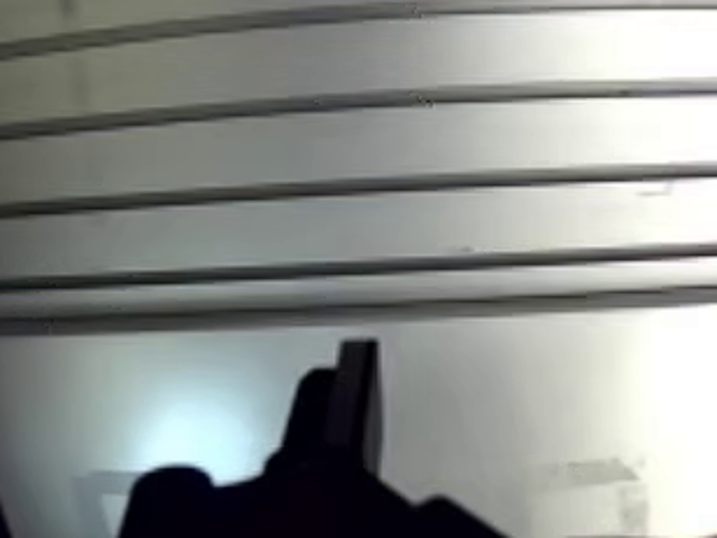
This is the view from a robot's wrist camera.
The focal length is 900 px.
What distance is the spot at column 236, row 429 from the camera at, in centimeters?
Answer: 57
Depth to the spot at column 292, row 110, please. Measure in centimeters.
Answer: 51
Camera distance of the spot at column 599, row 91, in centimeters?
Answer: 49
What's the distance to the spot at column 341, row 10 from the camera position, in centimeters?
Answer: 49
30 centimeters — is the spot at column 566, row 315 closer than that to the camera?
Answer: Nope.
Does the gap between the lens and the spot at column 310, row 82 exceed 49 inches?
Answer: Nope.
